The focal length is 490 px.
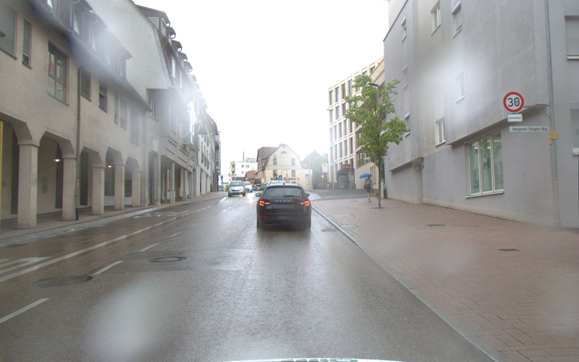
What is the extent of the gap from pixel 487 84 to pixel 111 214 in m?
18.4

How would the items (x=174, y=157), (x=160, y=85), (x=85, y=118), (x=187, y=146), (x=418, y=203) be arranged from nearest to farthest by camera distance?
(x=85, y=118), (x=418, y=203), (x=160, y=85), (x=174, y=157), (x=187, y=146)

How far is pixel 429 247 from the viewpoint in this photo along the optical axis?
36.7 ft

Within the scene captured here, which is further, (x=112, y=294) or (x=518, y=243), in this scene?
(x=518, y=243)

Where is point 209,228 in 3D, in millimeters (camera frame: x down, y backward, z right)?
(1635, -16432, -2863)

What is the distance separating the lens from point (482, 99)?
719 inches

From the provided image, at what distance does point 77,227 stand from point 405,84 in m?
19.7

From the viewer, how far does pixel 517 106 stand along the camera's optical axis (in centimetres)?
1384

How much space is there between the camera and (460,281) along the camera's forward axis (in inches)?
296

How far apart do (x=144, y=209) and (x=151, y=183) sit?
920 centimetres

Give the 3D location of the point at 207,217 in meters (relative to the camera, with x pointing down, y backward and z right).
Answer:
(1.67, -21.68, -3.89)

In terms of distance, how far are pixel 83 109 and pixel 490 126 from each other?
17114 mm

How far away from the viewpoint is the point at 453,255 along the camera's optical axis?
1010 cm

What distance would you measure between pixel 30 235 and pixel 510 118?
49.5 feet

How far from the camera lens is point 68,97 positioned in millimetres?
20272

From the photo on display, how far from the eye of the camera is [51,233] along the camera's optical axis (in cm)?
1670

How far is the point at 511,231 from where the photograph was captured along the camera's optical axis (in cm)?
1349

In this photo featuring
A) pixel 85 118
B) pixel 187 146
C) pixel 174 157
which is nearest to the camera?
pixel 85 118

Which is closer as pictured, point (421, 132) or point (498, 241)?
point (498, 241)

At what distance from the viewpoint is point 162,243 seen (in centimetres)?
1283

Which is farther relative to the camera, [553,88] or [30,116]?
[30,116]

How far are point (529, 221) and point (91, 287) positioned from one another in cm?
1327

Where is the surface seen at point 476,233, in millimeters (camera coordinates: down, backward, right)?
(1437, -13203, 4932)
